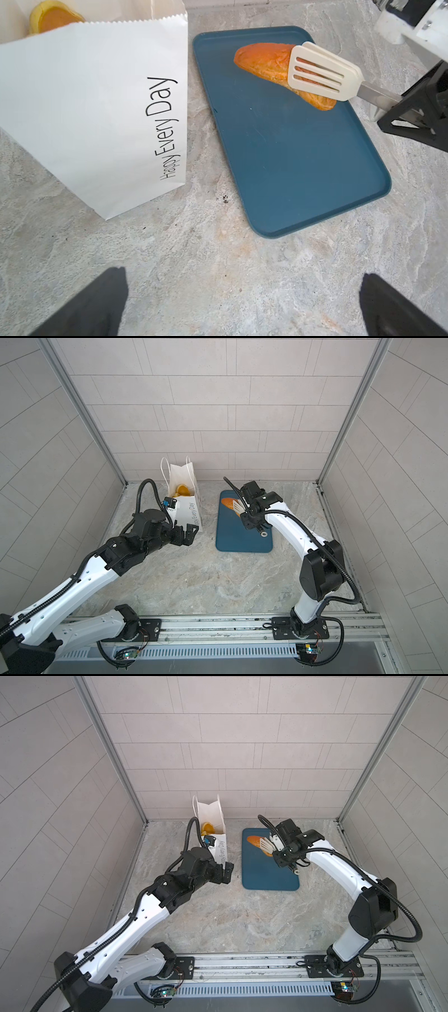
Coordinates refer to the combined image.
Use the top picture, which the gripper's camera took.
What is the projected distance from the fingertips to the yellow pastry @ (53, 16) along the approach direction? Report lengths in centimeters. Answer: About 23.5 cm along the axis.
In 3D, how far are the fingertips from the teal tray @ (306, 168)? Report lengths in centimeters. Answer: It's 34.8 cm.
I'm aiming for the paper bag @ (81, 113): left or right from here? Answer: For the paper bag @ (81, 113), it's left.
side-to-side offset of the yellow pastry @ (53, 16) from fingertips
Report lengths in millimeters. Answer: About 200 mm left.
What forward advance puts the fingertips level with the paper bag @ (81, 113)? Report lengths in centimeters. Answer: 9.3 cm from the fingertips.
